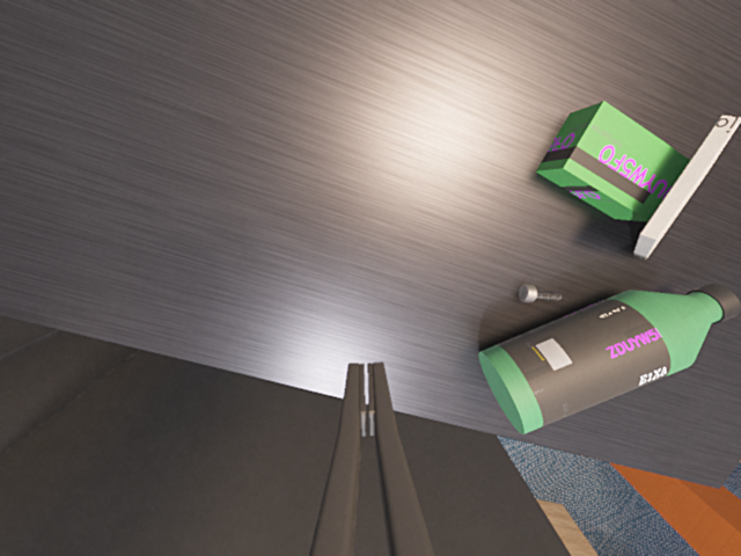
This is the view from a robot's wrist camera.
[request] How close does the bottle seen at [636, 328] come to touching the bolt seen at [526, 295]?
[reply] 1.4 cm
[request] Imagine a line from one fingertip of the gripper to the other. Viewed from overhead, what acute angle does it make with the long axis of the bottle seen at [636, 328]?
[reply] 22 degrees
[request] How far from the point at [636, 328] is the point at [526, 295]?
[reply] 7.6 cm
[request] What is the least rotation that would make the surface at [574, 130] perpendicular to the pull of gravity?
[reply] 90 degrees
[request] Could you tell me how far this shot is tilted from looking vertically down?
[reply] 16 degrees
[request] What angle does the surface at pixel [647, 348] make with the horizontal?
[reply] 23 degrees
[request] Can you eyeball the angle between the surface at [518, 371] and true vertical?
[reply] 35 degrees
